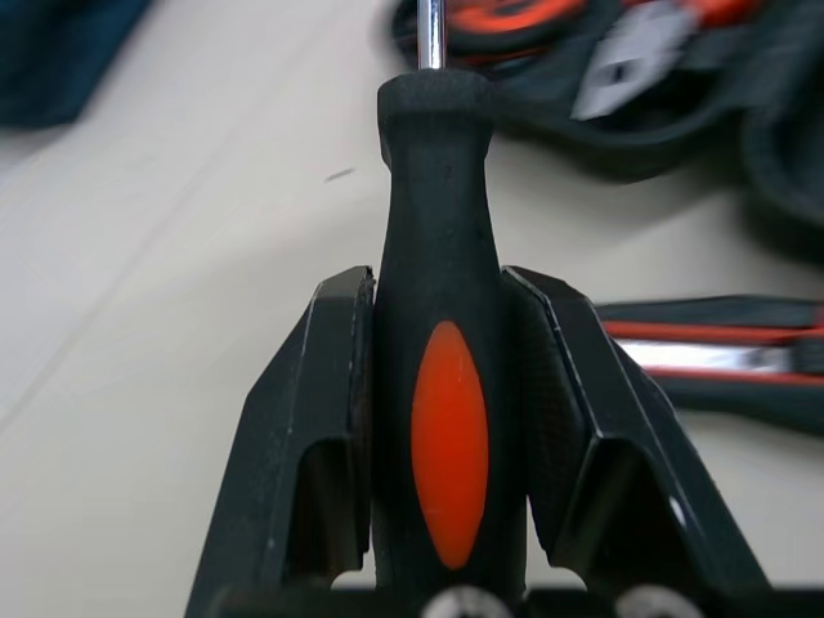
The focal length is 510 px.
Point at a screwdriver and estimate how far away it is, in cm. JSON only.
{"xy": [451, 505], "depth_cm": 6.5}
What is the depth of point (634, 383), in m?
0.061
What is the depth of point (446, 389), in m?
0.068
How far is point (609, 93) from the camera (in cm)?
19.9
